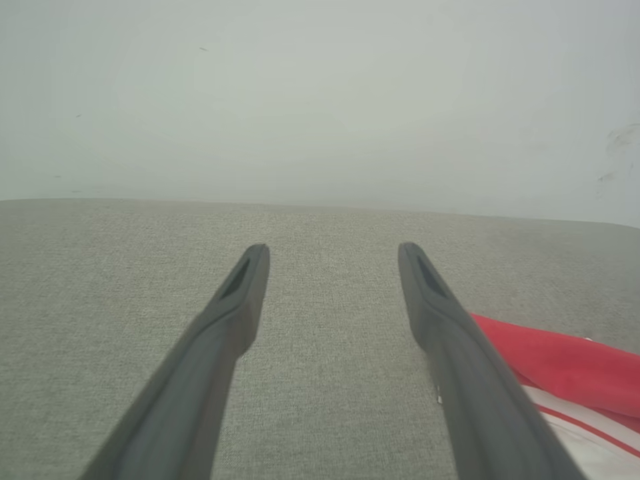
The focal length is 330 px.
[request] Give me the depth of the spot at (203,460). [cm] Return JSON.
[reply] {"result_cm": 6.1}
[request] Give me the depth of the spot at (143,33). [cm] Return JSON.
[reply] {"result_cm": 48.4}
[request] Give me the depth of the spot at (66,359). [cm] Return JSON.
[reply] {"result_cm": 23.4}
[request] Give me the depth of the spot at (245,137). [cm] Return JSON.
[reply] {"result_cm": 58.1}
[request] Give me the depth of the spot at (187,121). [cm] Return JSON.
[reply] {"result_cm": 56.0}
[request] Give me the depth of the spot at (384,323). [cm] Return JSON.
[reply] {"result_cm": 27.8}
